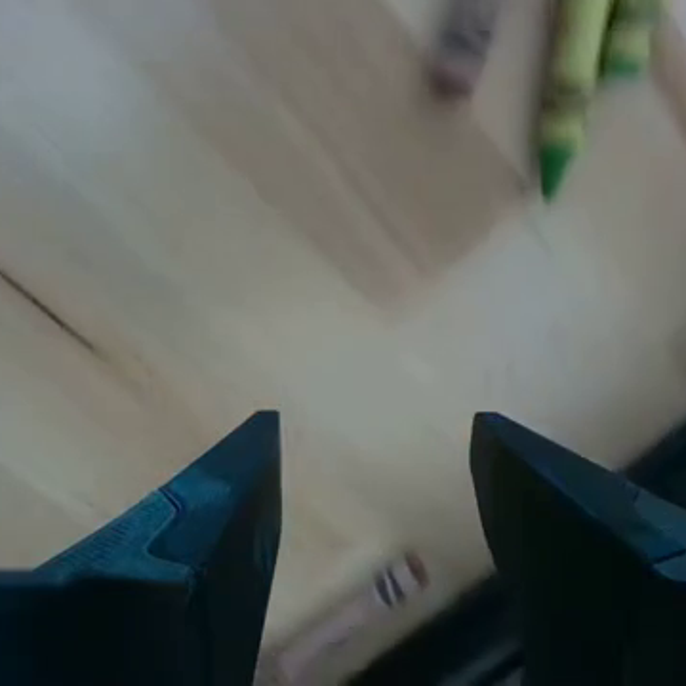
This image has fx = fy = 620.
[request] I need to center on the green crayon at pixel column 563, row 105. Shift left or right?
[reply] right
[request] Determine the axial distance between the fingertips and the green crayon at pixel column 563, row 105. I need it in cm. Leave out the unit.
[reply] 5.2
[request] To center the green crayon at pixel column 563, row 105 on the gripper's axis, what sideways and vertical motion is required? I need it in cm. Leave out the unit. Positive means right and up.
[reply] 4.1, 5.6
